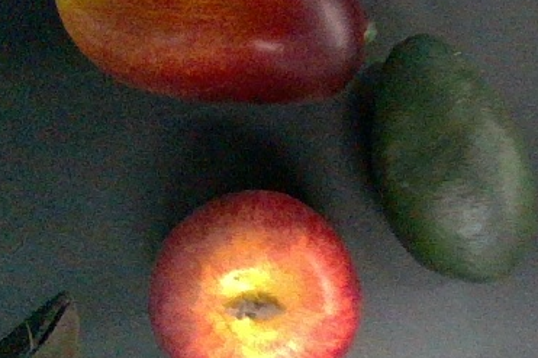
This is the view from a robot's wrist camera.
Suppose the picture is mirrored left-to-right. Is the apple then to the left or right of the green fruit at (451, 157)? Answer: right
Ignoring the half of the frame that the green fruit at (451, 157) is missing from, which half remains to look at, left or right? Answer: right
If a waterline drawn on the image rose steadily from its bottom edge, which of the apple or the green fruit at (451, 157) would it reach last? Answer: the green fruit
